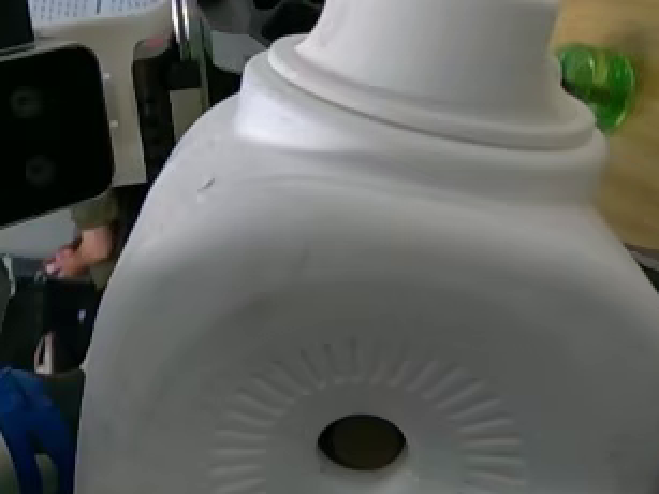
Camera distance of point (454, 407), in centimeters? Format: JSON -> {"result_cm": 8.1}
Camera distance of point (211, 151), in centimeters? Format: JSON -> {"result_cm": 8.8}
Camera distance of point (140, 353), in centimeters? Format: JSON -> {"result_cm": 7.6}
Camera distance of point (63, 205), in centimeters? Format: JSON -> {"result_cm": 21.2}
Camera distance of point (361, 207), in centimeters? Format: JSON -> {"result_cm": 7.2}
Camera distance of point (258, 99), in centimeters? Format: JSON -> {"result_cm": 8.1}
